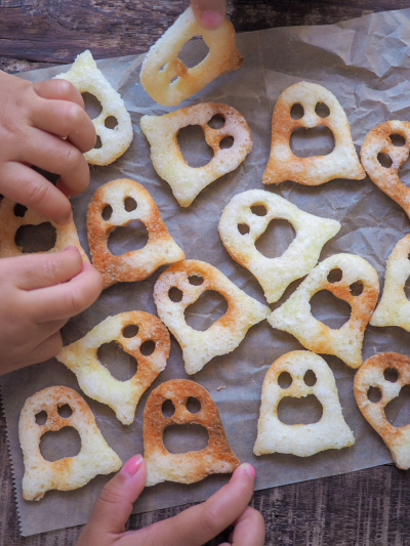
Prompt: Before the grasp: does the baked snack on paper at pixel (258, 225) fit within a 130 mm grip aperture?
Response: yes

